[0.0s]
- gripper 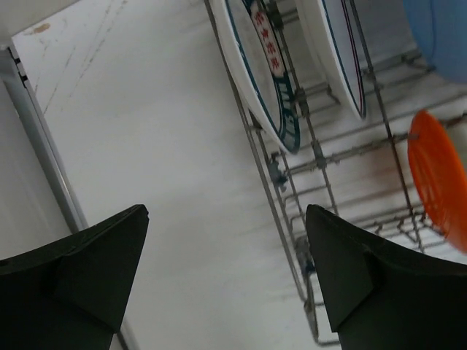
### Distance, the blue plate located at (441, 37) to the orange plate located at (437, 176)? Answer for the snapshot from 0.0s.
Around 12.1 centimeters.

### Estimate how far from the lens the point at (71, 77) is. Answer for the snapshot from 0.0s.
Around 44.7 centimeters.

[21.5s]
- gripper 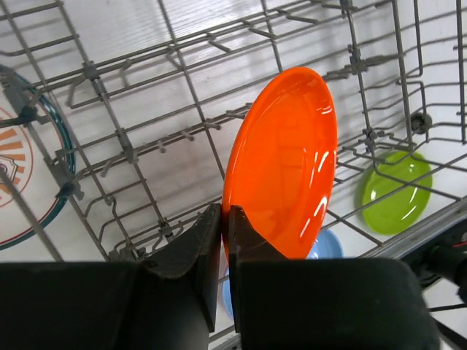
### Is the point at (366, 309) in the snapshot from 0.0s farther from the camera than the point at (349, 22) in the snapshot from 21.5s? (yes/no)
No.

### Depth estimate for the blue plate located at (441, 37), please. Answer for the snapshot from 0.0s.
Around 21.0 centimeters.

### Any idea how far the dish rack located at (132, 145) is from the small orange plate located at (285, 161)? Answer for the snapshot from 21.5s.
Around 20.0 centimeters.

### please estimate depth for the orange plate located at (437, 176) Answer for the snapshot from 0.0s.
Around 26.4 centimeters.

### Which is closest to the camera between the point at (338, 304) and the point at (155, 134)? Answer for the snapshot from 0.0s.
The point at (338, 304).

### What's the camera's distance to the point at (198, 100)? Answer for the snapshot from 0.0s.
Around 41.8 centimeters.

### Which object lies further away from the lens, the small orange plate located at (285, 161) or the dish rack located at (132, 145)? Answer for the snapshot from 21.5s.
The dish rack.

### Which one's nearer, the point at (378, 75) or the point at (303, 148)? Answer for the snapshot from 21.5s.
The point at (303, 148).

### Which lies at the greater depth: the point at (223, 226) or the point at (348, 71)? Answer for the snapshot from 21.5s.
The point at (348, 71).

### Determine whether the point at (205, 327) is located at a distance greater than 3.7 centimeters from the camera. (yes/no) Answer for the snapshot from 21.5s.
Yes.

